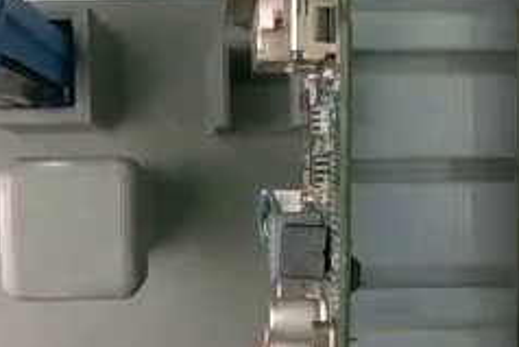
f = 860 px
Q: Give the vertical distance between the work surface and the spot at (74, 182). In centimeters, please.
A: ~14.5 cm
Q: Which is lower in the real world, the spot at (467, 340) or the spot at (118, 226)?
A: The spot at (467, 340)
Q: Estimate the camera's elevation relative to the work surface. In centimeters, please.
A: ~31.7 cm
